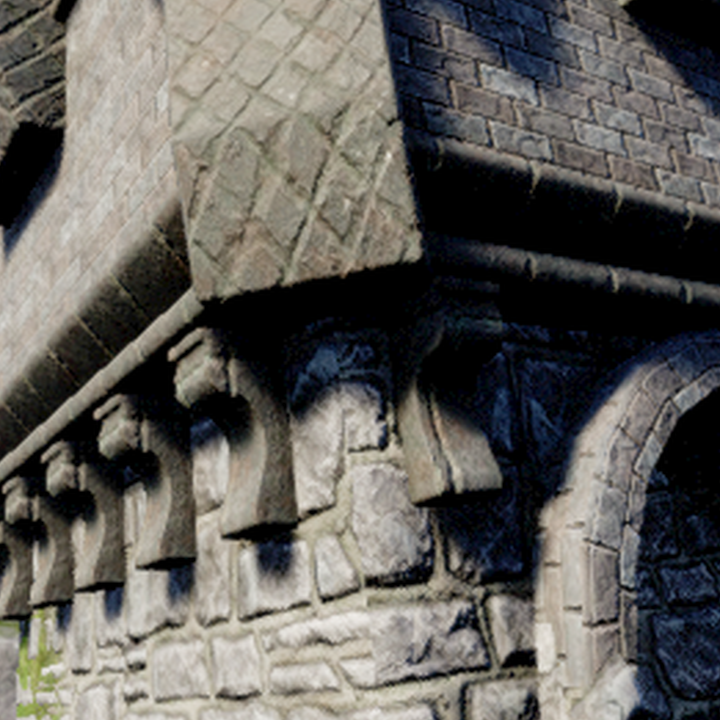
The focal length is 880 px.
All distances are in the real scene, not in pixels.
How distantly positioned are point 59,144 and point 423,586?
3539 mm

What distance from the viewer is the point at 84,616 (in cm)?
578

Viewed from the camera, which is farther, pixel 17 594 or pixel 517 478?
pixel 17 594

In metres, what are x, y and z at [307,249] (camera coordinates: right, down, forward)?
(-0.20, -0.42, 3.28)

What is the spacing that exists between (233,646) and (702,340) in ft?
9.00

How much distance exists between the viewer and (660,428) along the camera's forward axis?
4.10m

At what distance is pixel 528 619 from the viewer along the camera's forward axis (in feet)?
12.0

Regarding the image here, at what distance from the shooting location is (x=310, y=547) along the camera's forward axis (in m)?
3.57

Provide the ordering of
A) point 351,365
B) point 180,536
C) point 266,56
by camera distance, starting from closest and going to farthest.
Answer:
1. point 266,56
2. point 351,365
3. point 180,536

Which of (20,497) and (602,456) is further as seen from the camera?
(20,497)

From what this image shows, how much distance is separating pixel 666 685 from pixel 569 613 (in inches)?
153

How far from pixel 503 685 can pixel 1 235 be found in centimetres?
485

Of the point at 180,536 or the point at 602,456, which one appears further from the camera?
the point at 180,536

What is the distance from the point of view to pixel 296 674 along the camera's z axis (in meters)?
3.59

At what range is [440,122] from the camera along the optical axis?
356 cm

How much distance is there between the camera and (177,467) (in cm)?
451

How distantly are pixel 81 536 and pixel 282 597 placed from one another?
8.89ft

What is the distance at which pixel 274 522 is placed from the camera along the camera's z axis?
3.59 m

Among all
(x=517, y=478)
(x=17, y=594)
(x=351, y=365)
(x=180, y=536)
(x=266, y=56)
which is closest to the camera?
(x=266, y=56)

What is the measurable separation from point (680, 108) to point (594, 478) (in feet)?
7.31

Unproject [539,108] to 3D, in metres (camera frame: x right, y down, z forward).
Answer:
(0.82, -1.16, 3.98)

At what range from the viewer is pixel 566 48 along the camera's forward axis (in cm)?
428

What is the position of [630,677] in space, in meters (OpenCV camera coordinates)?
(1.05, 1.22, 3.52)
